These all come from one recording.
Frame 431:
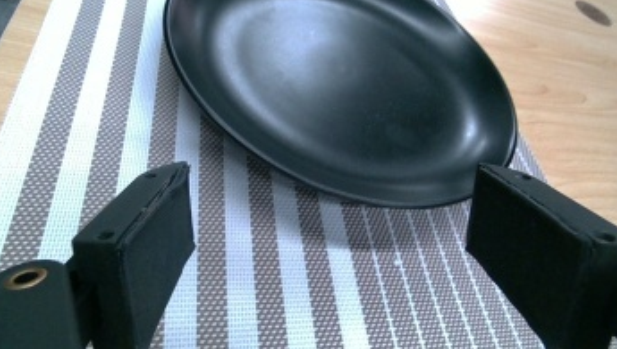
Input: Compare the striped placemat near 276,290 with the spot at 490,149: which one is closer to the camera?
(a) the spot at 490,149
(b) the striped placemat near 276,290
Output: b
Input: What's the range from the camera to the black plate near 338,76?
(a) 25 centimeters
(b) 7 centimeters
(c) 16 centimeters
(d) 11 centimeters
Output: a
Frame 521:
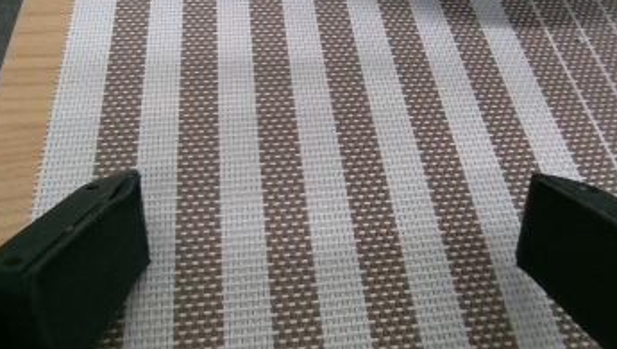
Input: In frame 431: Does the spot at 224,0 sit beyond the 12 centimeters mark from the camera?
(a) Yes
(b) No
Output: a
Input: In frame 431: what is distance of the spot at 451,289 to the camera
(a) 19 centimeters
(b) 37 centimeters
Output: a
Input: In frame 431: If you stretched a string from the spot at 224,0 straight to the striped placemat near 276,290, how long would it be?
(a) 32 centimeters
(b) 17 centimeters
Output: b
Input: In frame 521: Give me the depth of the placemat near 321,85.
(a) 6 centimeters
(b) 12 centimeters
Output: b
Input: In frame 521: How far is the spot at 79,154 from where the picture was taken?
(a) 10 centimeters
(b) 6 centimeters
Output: a
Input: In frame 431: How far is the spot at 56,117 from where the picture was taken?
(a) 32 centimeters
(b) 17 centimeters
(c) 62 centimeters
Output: b
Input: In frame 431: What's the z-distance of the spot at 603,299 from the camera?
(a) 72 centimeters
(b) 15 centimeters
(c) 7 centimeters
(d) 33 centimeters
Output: c
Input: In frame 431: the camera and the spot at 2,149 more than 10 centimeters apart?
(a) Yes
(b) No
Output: a
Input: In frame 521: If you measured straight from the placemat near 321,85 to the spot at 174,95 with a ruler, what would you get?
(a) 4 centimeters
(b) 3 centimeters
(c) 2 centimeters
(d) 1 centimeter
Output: a
